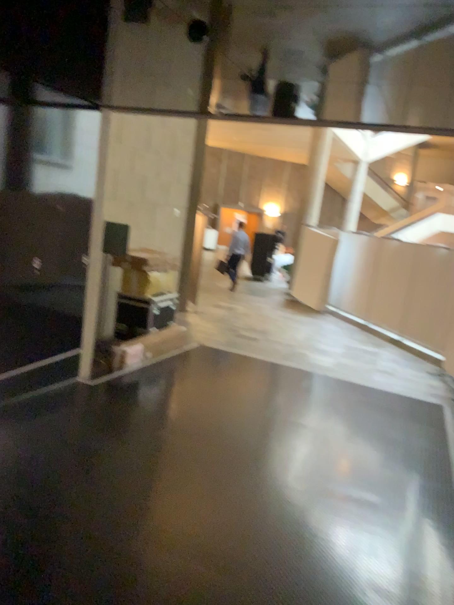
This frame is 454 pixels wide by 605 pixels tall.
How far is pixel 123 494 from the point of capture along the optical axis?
3.31 metres

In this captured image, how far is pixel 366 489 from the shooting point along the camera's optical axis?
385cm

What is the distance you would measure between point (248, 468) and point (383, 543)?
1.16 m

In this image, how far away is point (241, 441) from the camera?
4406 mm

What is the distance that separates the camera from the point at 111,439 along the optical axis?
409cm

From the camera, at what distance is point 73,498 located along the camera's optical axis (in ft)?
10.4

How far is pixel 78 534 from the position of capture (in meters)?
2.83

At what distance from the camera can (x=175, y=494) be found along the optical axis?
3.42 metres

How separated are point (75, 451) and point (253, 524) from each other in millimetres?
1479

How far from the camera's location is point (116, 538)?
2.84 meters

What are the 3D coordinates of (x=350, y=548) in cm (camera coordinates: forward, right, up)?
(309, 74, -151)

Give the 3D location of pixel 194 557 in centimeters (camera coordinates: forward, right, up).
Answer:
(279, -19, -142)

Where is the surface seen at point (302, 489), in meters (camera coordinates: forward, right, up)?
(3.74, 0.55, -1.39)

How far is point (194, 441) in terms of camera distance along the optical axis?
14.0 ft
